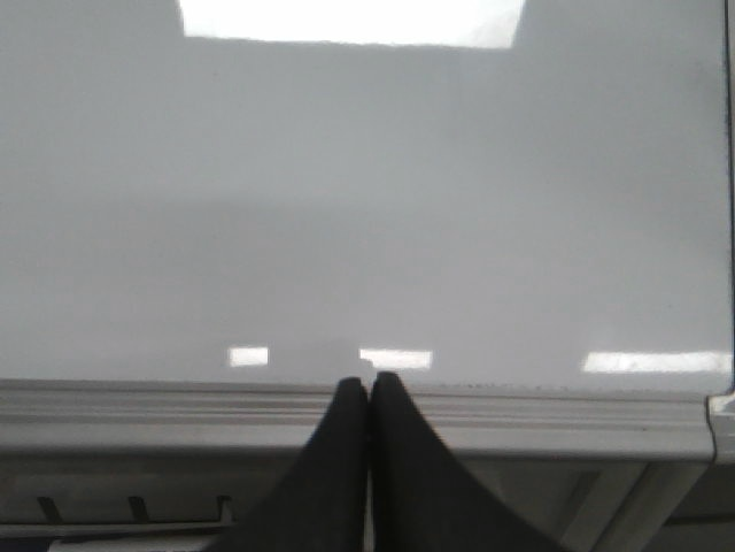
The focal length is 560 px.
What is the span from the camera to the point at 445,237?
183 mm

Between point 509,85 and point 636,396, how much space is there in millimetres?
109

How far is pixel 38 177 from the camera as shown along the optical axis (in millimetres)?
169

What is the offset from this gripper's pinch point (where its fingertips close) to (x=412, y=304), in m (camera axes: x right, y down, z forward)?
(0.012, -0.019, 0.063)

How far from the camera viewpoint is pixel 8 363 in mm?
161

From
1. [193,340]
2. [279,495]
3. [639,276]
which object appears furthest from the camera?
[639,276]

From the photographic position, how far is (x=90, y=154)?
17.2 centimetres

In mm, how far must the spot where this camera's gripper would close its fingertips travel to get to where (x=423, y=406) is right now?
59

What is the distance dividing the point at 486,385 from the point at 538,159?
0.077 meters

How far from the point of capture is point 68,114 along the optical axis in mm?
172

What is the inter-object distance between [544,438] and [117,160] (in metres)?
0.156

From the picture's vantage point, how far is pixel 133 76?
0.175 m

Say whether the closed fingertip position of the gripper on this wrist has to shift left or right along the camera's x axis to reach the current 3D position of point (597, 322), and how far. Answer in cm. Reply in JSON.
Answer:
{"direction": "right", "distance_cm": 7.4}

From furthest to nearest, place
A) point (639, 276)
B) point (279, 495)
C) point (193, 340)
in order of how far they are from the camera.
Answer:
point (639, 276) → point (193, 340) → point (279, 495)

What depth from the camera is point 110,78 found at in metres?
0.174

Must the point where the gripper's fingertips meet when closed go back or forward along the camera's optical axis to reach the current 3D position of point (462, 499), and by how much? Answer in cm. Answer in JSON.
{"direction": "back", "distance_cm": 4.6}

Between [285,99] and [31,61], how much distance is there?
7.6cm

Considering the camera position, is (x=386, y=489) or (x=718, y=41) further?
(x=718, y=41)

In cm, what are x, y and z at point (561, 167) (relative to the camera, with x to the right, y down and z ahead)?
(6.4, -3.3, 19.0)

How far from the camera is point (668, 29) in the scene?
0.198 metres

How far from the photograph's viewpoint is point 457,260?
0.600ft

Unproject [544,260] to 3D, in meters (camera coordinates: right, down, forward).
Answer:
(0.057, -0.001, 0.186)

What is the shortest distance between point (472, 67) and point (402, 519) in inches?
6.23

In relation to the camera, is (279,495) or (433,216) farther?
(433,216)

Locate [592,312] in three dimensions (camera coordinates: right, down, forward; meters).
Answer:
(0.072, 0.016, 0.186)

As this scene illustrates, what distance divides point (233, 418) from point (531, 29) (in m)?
0.158
